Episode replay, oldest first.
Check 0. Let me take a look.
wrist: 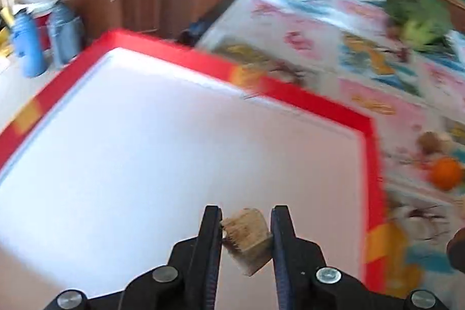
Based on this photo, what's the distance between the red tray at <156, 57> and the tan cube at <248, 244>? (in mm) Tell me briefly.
About 225 millimetres, straight-line.

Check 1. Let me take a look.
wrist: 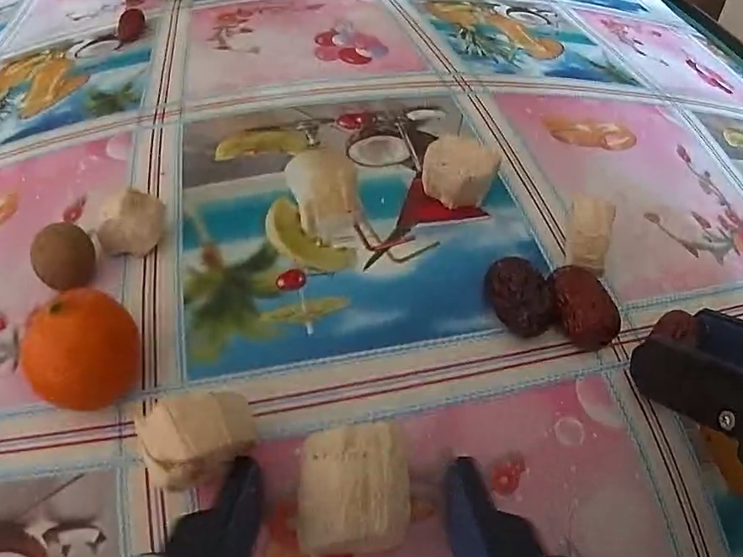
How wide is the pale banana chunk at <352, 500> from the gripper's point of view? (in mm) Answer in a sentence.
I'd say 25 millimetres.

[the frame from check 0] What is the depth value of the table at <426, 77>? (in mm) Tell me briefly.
About 410 millimetres from the camera.

